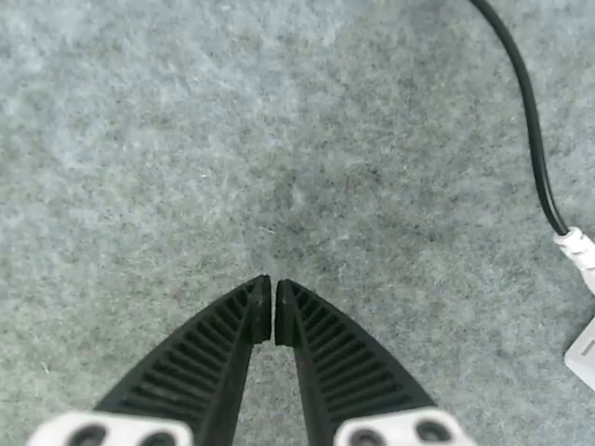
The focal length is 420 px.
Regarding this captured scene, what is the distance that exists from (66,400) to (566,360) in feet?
0.577

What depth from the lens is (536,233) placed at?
5.99 inches

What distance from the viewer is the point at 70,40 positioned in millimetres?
140

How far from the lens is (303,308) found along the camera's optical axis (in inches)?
4.68

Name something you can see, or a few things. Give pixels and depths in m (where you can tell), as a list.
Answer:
- black cord (530, 111)
- white connector (581, 252): 0.137 m

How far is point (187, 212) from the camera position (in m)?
0.144

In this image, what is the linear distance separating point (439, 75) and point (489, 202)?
0.048 meters

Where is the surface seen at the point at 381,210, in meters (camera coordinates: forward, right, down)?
(0.148, 0.031, -0.003)

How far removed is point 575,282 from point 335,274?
88mm

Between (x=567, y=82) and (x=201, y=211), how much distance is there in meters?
0.137

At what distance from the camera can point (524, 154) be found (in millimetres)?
151

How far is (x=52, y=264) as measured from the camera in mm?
143

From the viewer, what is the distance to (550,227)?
0.153m

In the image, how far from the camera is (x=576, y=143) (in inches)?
5.96

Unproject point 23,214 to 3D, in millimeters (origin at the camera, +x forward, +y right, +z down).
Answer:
(141, -90, -2)
